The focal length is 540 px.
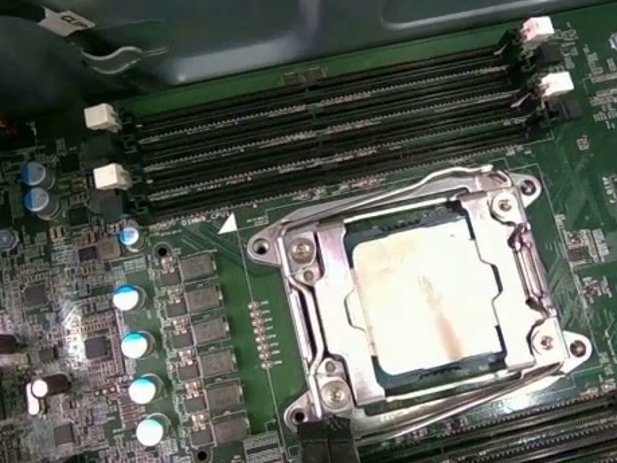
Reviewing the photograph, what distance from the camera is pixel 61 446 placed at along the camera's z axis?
0.530 feet

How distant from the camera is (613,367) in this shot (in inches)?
6.96

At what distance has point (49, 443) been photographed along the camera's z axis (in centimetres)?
16.1

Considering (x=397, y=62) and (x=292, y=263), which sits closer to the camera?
(x=292, y=263)

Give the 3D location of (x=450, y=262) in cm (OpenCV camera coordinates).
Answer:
(4.6, 1.0, 17.2)

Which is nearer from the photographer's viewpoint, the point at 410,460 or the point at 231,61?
the point at 410,460

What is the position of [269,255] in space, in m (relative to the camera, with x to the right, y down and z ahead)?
(-0.013, 0.008, 0.175)

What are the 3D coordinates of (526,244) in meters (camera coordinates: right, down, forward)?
(0.072, 0.004, 0.177)

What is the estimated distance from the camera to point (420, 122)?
188 mm

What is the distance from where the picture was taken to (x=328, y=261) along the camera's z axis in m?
0.172

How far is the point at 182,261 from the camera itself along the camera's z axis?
6.66 inches

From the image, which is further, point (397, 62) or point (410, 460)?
point (397, 62)

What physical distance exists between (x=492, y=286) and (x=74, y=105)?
0.154 metres

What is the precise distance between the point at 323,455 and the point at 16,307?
11.0 cm

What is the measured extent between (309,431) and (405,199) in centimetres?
8.1

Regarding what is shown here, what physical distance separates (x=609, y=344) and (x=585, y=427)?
0.094 ft

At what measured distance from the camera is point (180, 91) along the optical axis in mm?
186

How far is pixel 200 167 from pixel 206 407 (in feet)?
0.257

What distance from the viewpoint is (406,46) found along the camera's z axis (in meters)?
0.194

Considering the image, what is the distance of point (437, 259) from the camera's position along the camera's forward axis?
172 mm

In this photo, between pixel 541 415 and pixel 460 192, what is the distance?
76 mm
